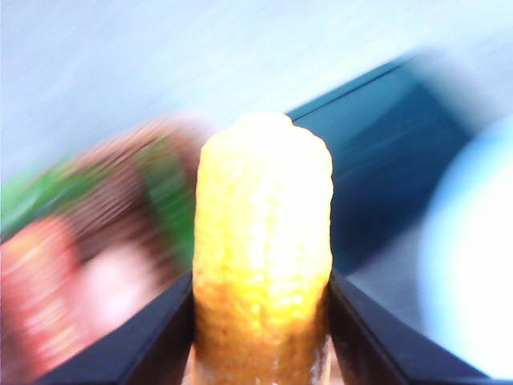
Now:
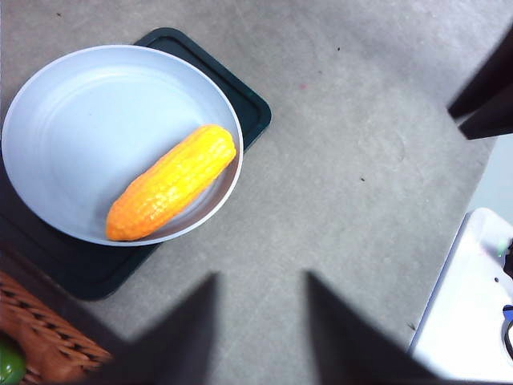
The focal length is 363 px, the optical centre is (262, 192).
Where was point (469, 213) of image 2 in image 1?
out of view
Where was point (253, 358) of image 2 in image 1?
out of view
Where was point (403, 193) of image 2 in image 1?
out of view
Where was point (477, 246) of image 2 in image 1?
out of view
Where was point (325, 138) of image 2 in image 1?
out of view
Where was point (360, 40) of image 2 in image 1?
out of view
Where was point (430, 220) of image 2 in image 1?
out of view
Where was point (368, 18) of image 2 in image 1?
out of view
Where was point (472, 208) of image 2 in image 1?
out of view
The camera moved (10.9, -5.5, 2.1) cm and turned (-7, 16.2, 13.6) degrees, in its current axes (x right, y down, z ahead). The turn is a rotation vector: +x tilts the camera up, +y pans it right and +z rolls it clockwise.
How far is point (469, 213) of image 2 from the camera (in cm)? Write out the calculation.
Same point in image 1: out of view, so can't triangulate
Depth ~ 44.9 cm
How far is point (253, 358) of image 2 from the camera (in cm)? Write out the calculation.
Same point in image 1: out of view, so can't triangulate
Depth ~ 32.1 cm
